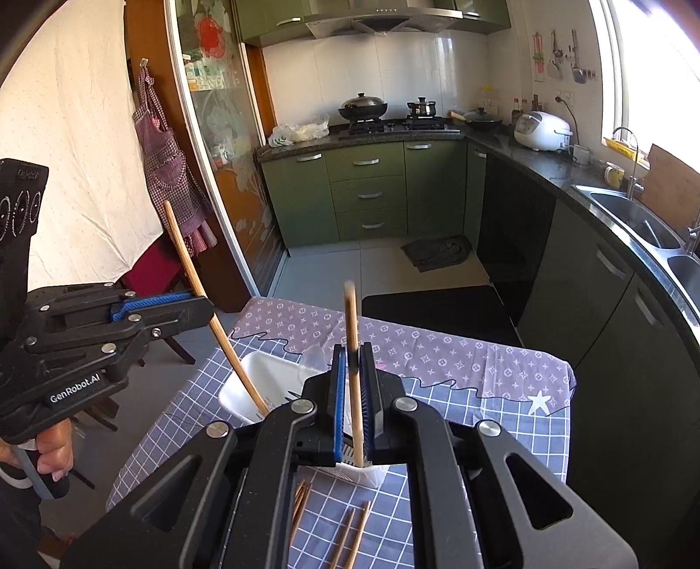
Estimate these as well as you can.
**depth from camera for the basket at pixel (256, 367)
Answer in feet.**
0.8

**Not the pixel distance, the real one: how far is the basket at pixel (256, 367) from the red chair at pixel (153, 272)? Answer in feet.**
4.1

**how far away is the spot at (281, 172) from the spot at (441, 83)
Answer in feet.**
4.5

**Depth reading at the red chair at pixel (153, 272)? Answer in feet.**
3.6

